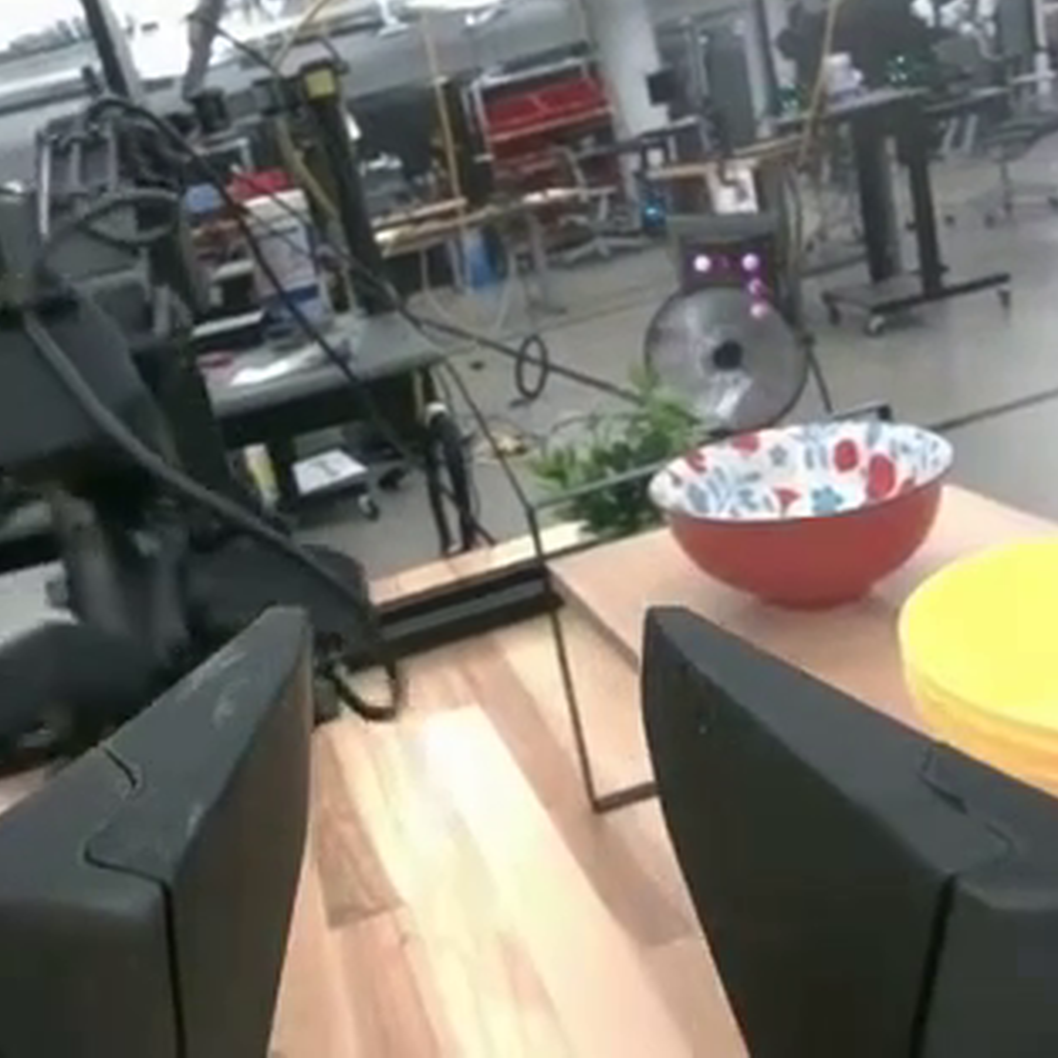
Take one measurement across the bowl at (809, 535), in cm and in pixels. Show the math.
Physical size: about 9.8 cm
Opposite edges: (667, 515), (934, 515)
Size in pixels = 934 - 667 = 267 px
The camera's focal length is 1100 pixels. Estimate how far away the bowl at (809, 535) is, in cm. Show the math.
Distance from the camera = focal length * physical size / size in pixels = 1100 * 9.8 / 267 = 40.4 cm
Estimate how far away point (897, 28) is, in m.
4.945
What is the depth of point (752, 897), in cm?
8.2
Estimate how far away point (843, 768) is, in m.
0.071
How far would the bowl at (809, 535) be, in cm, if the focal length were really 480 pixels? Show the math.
Distance from the camera = focal length * physical size / size in pixels = 480 * 9.8 / 267 = 17.6 cm
